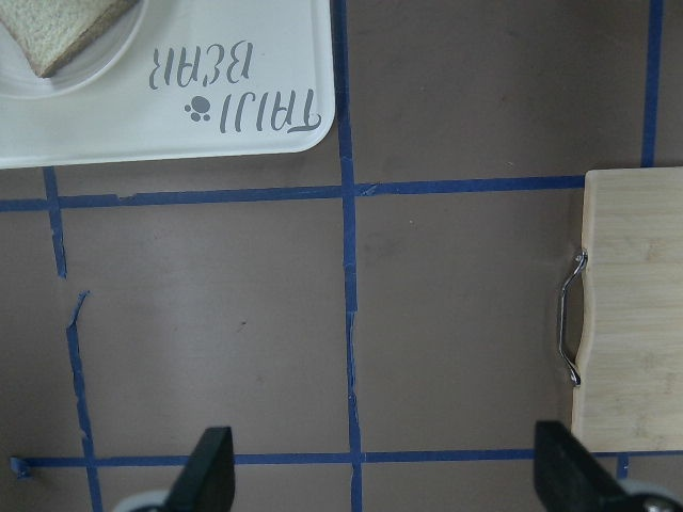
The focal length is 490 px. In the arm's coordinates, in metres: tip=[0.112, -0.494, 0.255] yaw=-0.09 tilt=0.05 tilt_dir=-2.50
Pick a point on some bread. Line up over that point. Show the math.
Bread: at (50, 29)
Where the gripper would land: (371, 285)
Offset right in the image ≈ -0.242 m
Offset up in the image ≈ 0.207 m
Image right, in the arm's axes = (cos(yaw), sin(yaw)) = (cos(-0.09), sin(-0.09)) = (0.996, -0.090)
Image up, in the arm's axes = (-sin(yaw), cos(yaw)) = (0.090, 0.996)
Move = offset right · image right + offset up · image up = -0.242 · (0.996, -0.090) + 0.207 · (0.090, 0.996) = (-0.222, 0.228) m
New position = tip + move = (0.112, -0.494) + (-0.222, 0.228) = (-0.110, -0.266) m
Distance to move = √((-0.222)² + 0.228²) = 0.318 m
Already lined up (within 0.02 m)? 0.318 ≥ 0.02, so no
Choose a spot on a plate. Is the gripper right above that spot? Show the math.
Plate: at (100, 56)
Where the gripper would land: (371, 285)
Offset right in the image ≈ -0.209 m
Offset up in the image ≈ 0.189 m
Image right, in the arm's axes = (cos(yaw), sin(yaw)) = (cos(-0.09), sin(-0.09)) = (0.996, -0.090)
Image up, in the arm's axes = (-sin(yaw), cos(yaw)) = (0.090, 0.996)
Move = offset right · image right + offset up · image up = -0.209 · (0.996, -0.090) + 0.189 · (0.090, 0.996) = (-0.191, 0.207) m
New position = tip + move = (0.112, -0.494) + (-0.191, 0.207) = (-0.079, -0.287) m
Distance to move = √((-0.191)² + 0.207²) = 0.282 m
Lined up (within 0.02 m)? 0.282 ≥ 0.02, so no
